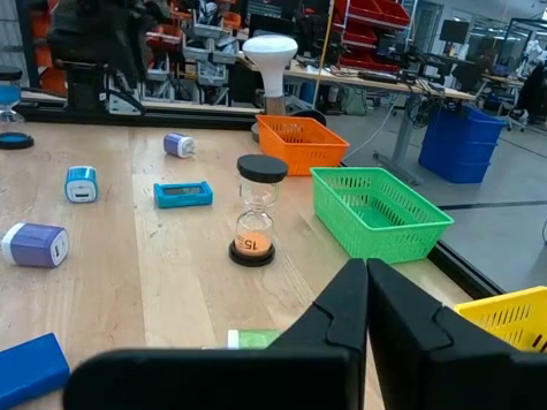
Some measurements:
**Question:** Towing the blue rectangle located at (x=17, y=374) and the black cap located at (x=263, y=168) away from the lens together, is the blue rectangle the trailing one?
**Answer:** yes

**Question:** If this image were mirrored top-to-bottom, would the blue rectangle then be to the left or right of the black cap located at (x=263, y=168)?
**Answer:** left

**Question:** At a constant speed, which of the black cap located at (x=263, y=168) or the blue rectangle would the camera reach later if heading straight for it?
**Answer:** the black cap

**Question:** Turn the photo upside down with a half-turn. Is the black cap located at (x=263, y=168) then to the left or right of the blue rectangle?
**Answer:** left

